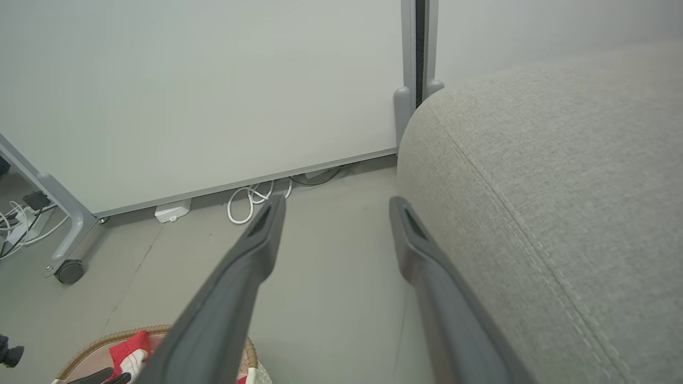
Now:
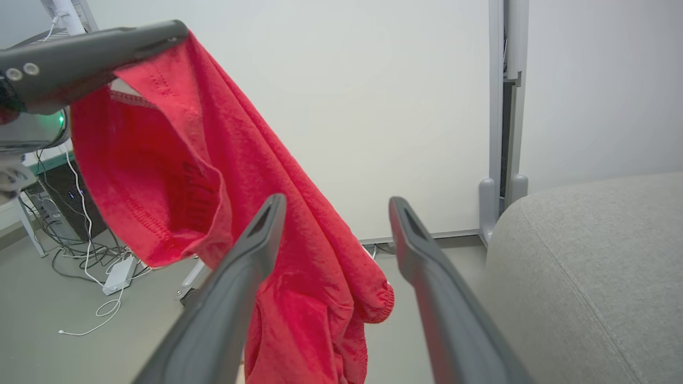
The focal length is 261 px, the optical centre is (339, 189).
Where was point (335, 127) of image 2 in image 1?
[203, 21]
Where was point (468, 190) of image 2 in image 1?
[382, 103]
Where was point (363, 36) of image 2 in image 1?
out of view
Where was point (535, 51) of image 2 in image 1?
out of view
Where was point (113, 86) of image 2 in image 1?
out of view
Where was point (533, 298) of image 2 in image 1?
[439, 210]
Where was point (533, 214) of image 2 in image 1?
[442, 107]
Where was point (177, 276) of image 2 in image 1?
[52, 248]
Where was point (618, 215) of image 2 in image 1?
[541, 92]
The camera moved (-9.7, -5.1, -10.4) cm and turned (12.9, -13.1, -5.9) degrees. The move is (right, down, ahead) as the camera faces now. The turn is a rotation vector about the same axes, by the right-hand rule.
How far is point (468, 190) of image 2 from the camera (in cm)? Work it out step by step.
In image 1: (382, 103)
Lens distortion: small
Corrected for the turn = (382, 103) rotated by (-12.9, 13.1, 5.9) degrees = (449, 169)
Disparity in y = 169 - 190 = -21 px
Pixels from centre = 169 - 189 = -20 px
Depth = (focal length * move down - pixels from centre * move ahead) / disparity = (261 * (-5.1) - (-20) * (-10.4)) / (-21) = (-1331.1 - 208) / (-21) = -1539.1 / (-21) = 73.3 cm
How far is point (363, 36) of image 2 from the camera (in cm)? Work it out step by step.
In image 1: out of view, so can't triangulate
Depth: about 58.8 cm
